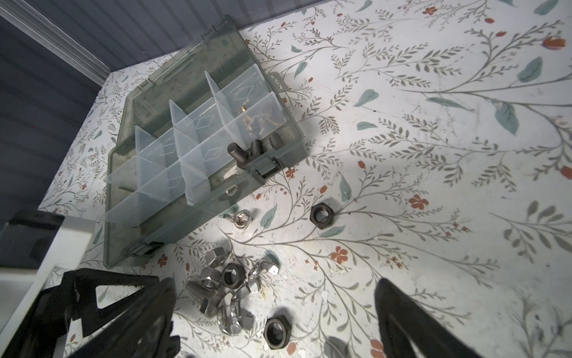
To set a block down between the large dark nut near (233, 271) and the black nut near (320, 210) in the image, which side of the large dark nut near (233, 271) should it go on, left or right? Right.
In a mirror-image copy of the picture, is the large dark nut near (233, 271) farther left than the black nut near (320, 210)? No.
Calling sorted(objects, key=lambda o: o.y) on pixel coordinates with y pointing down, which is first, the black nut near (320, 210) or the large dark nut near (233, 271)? The black nut.
